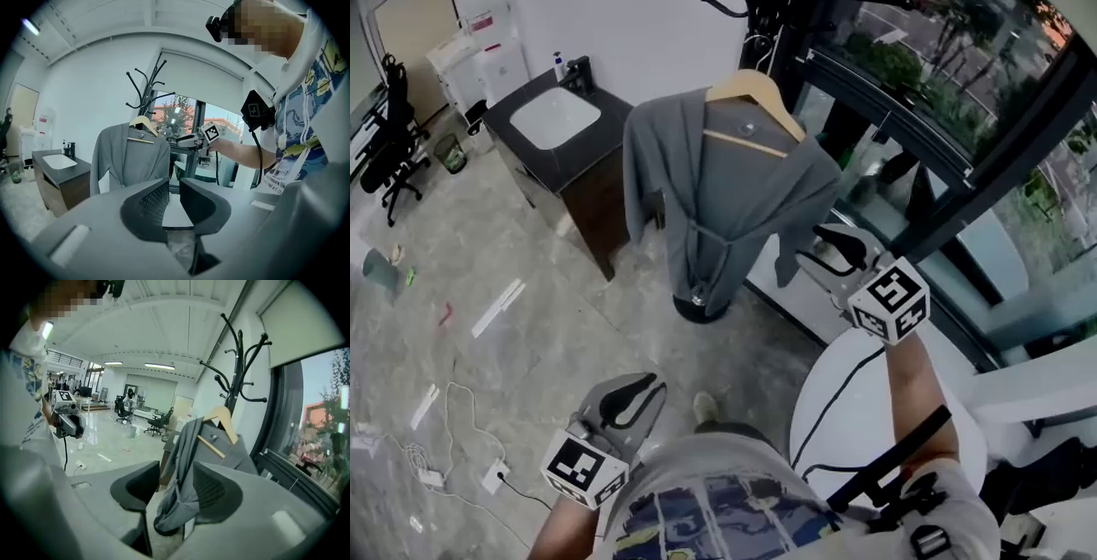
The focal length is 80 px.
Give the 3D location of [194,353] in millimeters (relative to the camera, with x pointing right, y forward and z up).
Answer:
(562, 2064, 2011)

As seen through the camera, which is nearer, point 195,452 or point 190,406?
point 195,452

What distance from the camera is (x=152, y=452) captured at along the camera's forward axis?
1.956 metres

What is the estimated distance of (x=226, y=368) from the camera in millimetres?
886

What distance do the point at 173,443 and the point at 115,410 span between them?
183.35 inches

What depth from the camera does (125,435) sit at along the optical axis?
230.1 cm

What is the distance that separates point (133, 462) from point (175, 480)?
1418mm

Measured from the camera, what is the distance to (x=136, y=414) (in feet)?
14.534

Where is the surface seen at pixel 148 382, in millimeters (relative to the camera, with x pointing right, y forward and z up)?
(-1512, 4216, 2119)

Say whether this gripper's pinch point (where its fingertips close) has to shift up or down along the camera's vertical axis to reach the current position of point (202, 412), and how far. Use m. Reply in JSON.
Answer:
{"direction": "up", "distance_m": 0.209}

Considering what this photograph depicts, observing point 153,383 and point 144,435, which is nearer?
point 144,435

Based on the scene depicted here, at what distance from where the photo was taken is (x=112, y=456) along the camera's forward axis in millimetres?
1345

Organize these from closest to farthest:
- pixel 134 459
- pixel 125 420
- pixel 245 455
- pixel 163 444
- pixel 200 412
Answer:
pixel 245 455 → pixel 134 459 → pixel 200 412 → pixel 163 444 → pixel 125 420

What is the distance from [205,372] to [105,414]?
4.733 meters

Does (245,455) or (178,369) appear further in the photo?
(178,369)

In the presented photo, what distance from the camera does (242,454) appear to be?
15.3cm

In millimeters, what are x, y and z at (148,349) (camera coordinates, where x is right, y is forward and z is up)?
(-911, 2238, 2403)

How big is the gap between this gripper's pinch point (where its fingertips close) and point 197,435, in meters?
0.265

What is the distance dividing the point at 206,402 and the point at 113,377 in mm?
5647

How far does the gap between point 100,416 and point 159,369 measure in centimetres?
360.9

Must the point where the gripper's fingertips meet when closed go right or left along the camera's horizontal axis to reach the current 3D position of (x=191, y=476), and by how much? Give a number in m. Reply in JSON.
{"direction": "right", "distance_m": 0.079}

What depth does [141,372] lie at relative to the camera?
4079 mm

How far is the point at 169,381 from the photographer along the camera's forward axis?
4.170 metres

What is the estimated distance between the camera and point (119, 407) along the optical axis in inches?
112.59

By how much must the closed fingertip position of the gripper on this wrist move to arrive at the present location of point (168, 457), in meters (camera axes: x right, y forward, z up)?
(-0.077, 0.760, -0.361)

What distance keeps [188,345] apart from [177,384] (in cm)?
240.5

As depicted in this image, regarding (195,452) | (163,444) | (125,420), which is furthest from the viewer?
(125,420)
